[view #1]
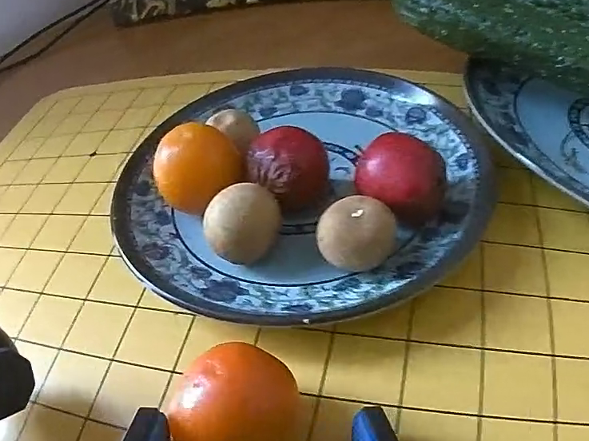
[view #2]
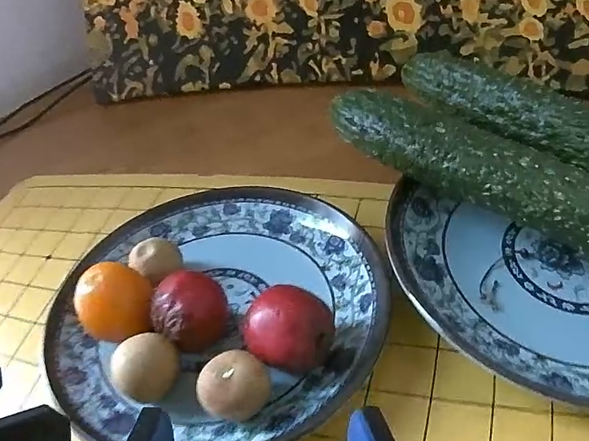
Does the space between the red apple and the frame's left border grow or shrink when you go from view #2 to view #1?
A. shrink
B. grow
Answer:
B.
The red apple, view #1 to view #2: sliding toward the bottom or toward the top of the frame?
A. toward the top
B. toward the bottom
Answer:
B.
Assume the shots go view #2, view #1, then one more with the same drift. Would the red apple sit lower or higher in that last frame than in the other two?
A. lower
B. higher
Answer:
B.
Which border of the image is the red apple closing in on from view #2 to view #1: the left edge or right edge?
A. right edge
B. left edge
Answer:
A.
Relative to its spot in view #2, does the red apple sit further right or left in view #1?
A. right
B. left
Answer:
A.
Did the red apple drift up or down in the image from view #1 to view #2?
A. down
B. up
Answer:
A.
